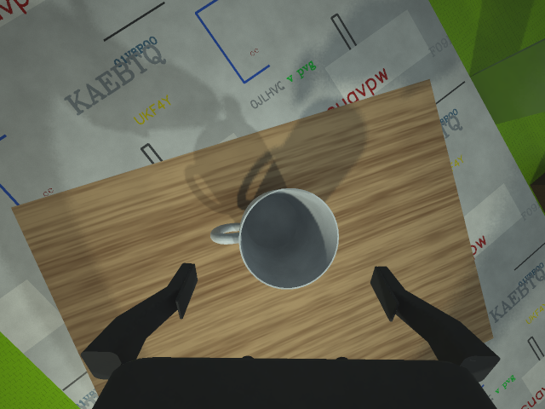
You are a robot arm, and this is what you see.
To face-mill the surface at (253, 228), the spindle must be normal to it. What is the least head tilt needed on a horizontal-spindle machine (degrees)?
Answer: ~90°
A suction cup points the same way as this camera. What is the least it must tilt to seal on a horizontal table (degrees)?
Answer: ~9°
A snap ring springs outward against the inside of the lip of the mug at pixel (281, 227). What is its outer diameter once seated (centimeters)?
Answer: ~9 cm
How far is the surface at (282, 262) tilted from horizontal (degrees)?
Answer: ~86°
